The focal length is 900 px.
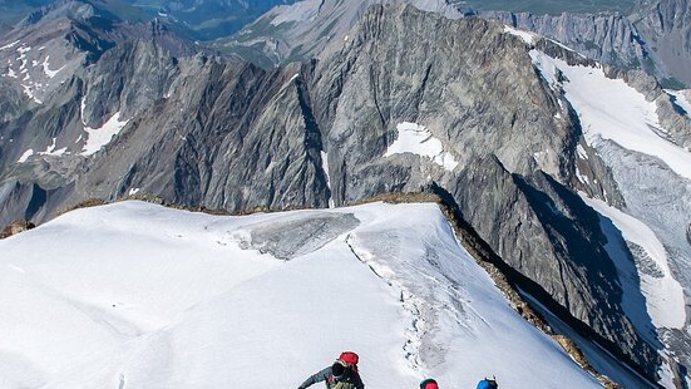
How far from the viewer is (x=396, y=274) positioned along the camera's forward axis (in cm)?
4172

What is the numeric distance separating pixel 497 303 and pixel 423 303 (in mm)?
4459

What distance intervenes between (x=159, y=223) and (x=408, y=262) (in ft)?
54.6

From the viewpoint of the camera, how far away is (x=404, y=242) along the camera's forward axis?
45516mm

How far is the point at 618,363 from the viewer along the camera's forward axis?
50672mm

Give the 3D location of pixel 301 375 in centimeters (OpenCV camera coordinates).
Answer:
(-150, 645, 3221)

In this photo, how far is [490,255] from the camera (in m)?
50.6

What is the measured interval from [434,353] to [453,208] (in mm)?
21428

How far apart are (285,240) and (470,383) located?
17.8 metres

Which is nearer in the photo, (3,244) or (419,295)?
(419,295)

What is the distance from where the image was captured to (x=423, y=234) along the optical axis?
47157mm

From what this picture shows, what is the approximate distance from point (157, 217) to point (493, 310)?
74.9 feet

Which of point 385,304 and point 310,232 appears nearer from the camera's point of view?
point 385,304

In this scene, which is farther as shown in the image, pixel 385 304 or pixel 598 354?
pixel 598 354

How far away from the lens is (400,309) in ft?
126

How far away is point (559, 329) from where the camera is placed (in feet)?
147

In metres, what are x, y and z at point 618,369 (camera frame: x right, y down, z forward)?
(14.82, 9.54, 47.38)

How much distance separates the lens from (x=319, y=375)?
20.3 m

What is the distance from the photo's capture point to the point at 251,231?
49.7 metres

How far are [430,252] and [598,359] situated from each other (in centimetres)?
1046

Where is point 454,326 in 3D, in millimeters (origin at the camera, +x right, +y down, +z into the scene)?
(4503, 5473, 36743)
